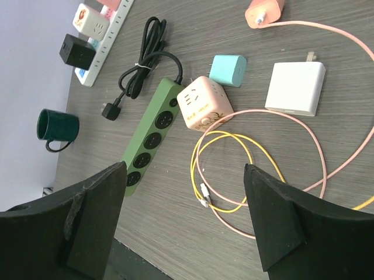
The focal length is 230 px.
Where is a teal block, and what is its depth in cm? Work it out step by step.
Position in the image: (228, 70)
Endpoints: (212, 64), (244, 73)
Size in pixels = sqrt((244 - 212)^2 + (73 - 64)^2) = 33 px
Actual size ≈ 4.9 cm
Distance = focal length * actual size / size in pixels = 230 * 4.9 / 33 = 34.2 cm
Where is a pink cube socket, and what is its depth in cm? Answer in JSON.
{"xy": [205, 102], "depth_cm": 30.4}
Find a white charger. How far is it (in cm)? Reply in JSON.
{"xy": [295, 88], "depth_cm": 25.8}
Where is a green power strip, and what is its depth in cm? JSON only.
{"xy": [152, 131], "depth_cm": 40.0}
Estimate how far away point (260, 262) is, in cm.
29.0
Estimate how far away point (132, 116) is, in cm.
50.2
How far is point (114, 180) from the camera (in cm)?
12.7
